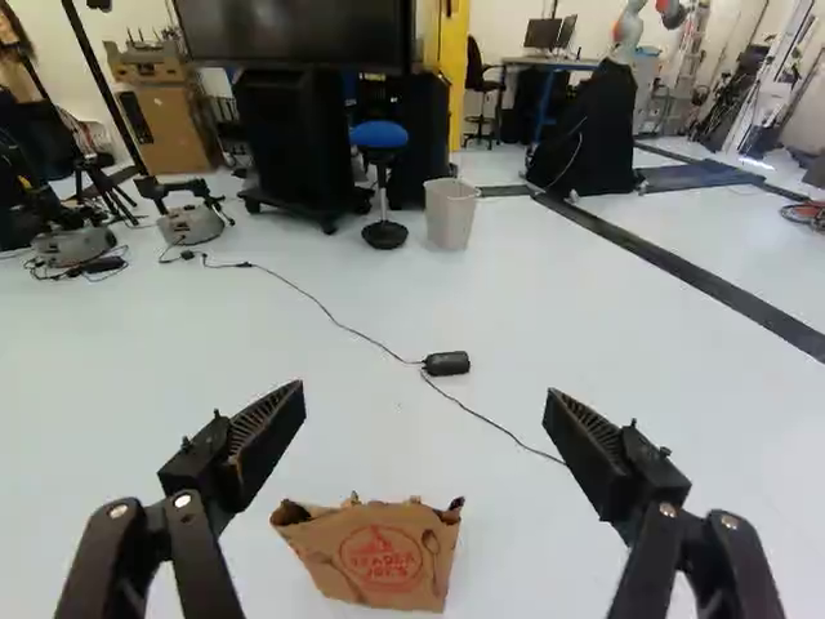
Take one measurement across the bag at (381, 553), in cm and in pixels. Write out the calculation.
Actual size ≈ 33.2 cm
Opposite edges: (293, 551), (454, 555)
Apparent size = √((454 − 293)² + (555 − 551)²) = 161 px
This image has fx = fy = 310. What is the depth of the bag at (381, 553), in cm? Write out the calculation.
Depth = focal length × actual size / apparent size = 310 × 33.2 / 161 = 63.9 cm
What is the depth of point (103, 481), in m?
0.92
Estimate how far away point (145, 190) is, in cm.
178.3
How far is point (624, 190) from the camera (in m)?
3.06
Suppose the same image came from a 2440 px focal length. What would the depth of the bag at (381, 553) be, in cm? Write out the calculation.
Depth = focal length × actual size / apparent size = 2440 × 33.2 / 161 = 503.2 cm
